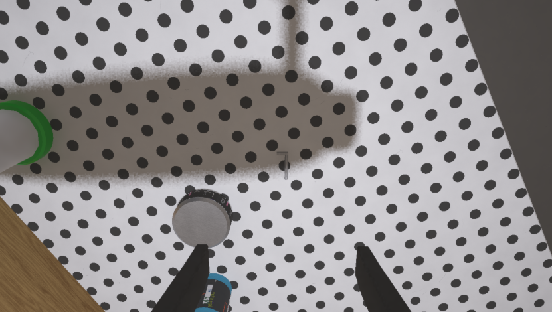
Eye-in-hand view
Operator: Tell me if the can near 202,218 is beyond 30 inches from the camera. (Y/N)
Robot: N
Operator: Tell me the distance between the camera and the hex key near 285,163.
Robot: About 20 inches
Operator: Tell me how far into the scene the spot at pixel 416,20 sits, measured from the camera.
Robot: About 18 inches
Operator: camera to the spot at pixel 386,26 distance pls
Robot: About 18 inches
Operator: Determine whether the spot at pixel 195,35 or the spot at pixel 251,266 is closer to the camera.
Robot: The spot at pixel 195,35
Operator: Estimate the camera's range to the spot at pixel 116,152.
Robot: About 20 inches
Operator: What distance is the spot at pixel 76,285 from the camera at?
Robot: About 35 inches
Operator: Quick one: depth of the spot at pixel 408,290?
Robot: About 23 inches
